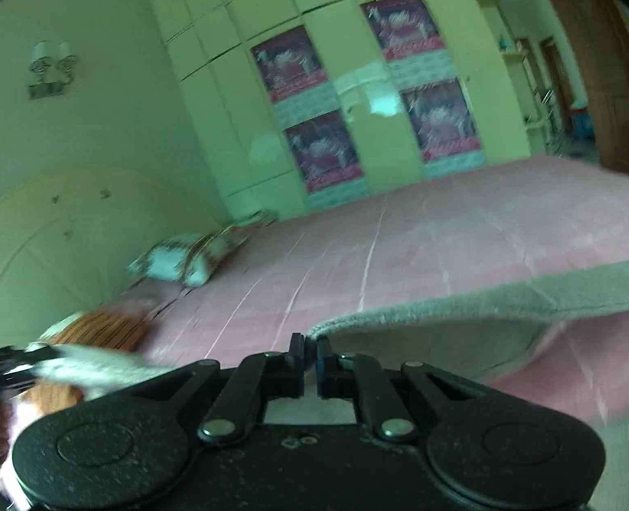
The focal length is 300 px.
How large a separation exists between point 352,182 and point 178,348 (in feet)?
4.88

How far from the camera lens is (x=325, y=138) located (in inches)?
69.62

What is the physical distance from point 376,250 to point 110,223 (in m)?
1.15

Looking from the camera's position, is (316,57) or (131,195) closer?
(131,195)

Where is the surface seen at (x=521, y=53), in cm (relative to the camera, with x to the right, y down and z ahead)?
(134.9, -134.8, 131.2)

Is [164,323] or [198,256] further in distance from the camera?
[198,256]

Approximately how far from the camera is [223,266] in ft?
3.58

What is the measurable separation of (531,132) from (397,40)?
3.539 feet

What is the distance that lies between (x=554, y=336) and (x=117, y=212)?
1.53 m

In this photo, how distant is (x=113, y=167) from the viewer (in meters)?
1.21

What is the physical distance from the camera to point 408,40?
1394 millimetres

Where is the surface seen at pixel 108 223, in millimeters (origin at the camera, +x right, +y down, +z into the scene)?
(-917, -155, 1126)

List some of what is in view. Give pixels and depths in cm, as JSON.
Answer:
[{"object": "pink bed", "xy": [439, 236], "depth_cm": 65.9}]

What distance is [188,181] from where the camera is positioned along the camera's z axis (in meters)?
1.74

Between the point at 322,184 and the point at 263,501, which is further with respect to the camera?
the point at 322,184

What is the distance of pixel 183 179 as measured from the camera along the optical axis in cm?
169.9

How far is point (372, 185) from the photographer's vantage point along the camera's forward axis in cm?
181.9

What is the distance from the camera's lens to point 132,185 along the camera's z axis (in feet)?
4.26
